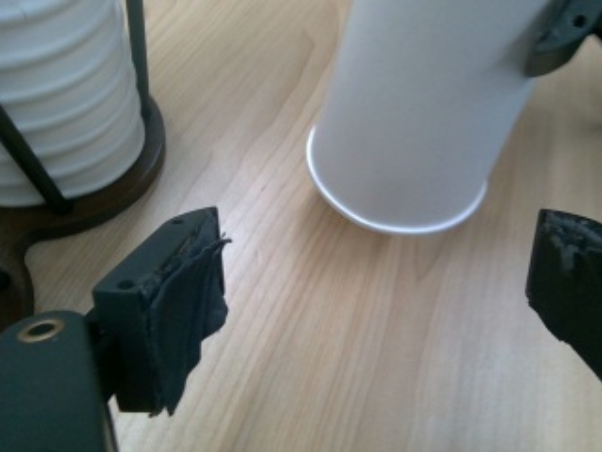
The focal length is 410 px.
estimated depth of the spot at pixel (446,390) - 18 cm
distance camera to the cup at (426,104) - 15 cm
camera depth of the spot at pixel (288,247) - 21 cm
real distance the spot at pixel (47,57) to the cup at (426,104) - 13 cm
the spot at pixel (245,164) depth (from camera) - 23 cm
